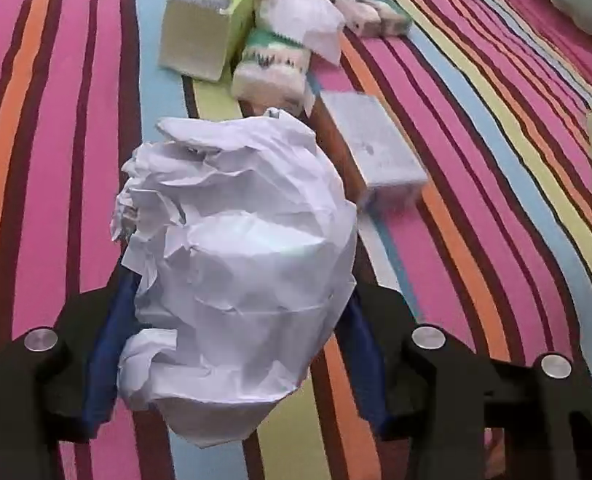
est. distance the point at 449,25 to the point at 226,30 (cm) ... 36
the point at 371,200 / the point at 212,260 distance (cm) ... 19
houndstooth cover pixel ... not in view
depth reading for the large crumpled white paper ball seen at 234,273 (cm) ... 8
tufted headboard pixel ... no tufted headboard in view
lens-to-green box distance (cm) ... 26
